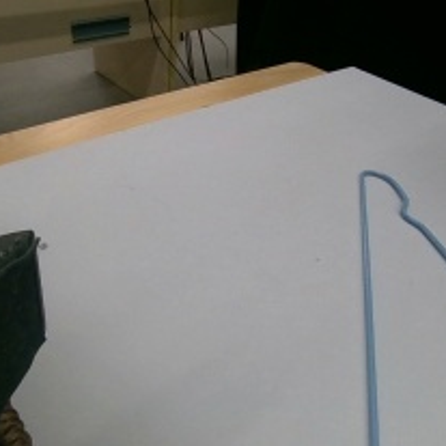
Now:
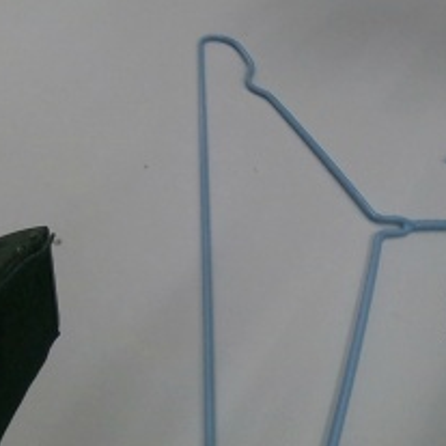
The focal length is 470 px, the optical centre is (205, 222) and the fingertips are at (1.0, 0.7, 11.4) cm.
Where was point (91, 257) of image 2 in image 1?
[271, 320]
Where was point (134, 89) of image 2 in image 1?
[306, 200]
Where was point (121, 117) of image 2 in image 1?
[296, 218]
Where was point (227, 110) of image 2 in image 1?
[385, 231]
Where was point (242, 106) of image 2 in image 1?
[398, 230]
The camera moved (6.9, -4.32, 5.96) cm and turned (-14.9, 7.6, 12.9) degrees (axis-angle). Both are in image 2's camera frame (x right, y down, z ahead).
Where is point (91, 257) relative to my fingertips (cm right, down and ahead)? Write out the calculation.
Same point in image 1: (271, 320)
Lens distortion: small
Corrected for the turn = (271, 320) rotated by (14.9, -7.6, -12.9) degrees = (214, 187)
Shift in x = 214 - 91 = 123 px
Pixels from centre = 214 - 205 = 9 px
Depth = (focal length * move right - pixels from centre * move ahead) / shift = (470 * 6.9 - 9 * 5.96) / 123 = (3243 - 53.64) / 123 = 3189.36 / 123 = 25.9 cm
Right of the camera = (x - centre x) * depth / focal length = (91 - 205) * 25.9 / 470 = -6.3 cm
Down from the camera = (y - centre y) * depth / focal length = (257 - 222) * 25.9 / 470 = 1.9 cm
From the fingertips = (right, down, depth) - fingertips = (-6.3, 1.9, 25.9) - (1.0, 0.7, 11.4) = (-7.3, 1.2, 14.5) cm
If I closed now, would that point be between the fingertips? no
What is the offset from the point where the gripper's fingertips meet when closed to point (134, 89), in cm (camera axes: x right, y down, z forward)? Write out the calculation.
Same point in image 1: (306, 200)
Lens distortion: small
Corrected for the turn = (306, 200) rotated by (14.9, -7.6, -12.9) degrees = (224, 59)
Shift in x = 224 - 134 = 90 px
Pixels from centre = 224 - 205 = 19 px
Depth = (focal length * move right - pixels from centre * move ahead) / shift = (470 * 6.9 - 19 * 5.96) / 90 = (3243 - 113.24) / 90 = 3129.76 / 90 = 34.8 cm
Right of the camera = (x - centre x) * depth / focal length = (134 - 205) * 34.8 / 470 = -5.3 cm
Down from the camera = (y - centre y) * depth / focal length = (89 - 222) * 34.8 / 470 = -9.8 cm
From the fingertips = (right, down, depth) - fingertips = (-5.3, -9.8, 34.8) - (1.0, 0.7, 11.4) = (-6.3, -10.5, 23.4) cm
If I closed now, would that point be between the fingertips? no
